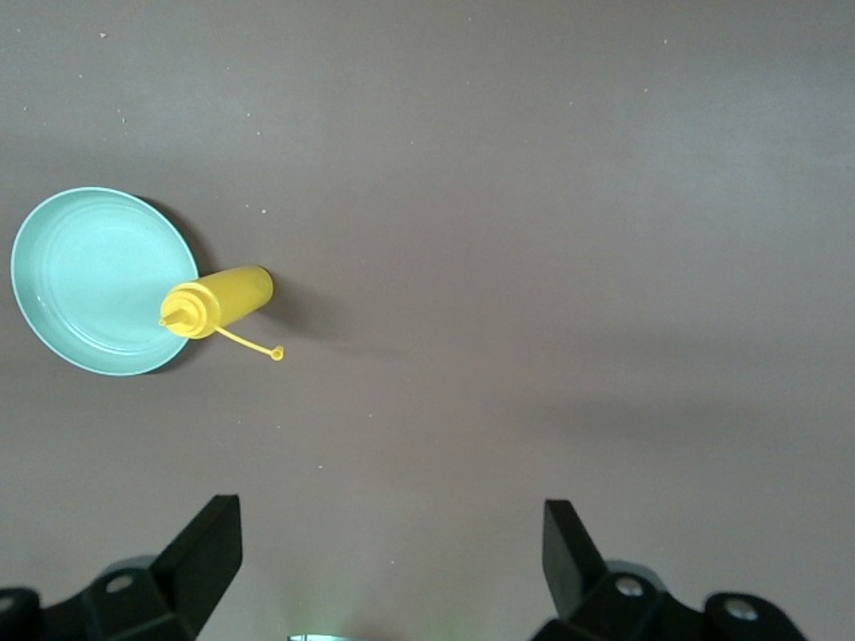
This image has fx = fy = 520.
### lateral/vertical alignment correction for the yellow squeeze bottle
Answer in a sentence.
Centering the claw on the yellow squeeze bottle means moving it 17.3 cm to the left and 4.3 cm up.

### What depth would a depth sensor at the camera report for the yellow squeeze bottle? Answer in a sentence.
The camera sees the yellow squeeze bottle at a depth of 40.9 cm.

